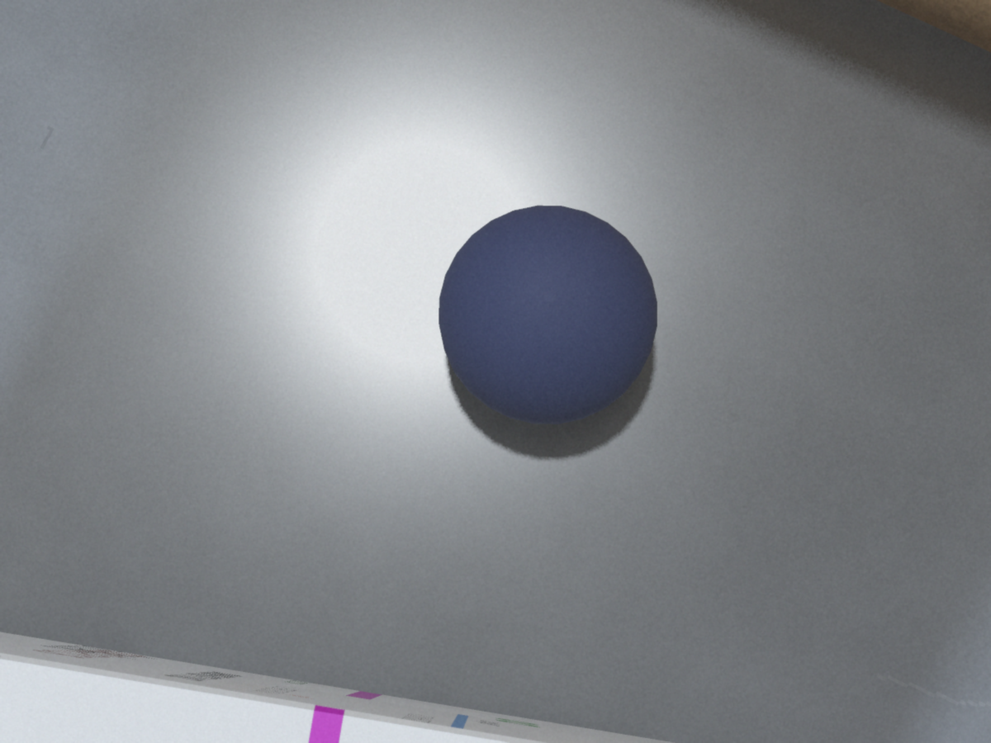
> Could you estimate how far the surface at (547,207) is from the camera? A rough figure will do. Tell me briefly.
Roughly 36 cm.
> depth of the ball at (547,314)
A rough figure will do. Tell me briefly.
Around 35 cm.
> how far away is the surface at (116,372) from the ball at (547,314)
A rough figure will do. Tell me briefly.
I get 9 cm.
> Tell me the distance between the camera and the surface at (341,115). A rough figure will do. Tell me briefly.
About 40 cm.
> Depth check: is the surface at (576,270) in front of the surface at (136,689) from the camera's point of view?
no
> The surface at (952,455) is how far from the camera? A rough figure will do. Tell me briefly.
Somewhere near 39 cm.
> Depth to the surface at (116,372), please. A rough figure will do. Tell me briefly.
Approximately 39 cm.
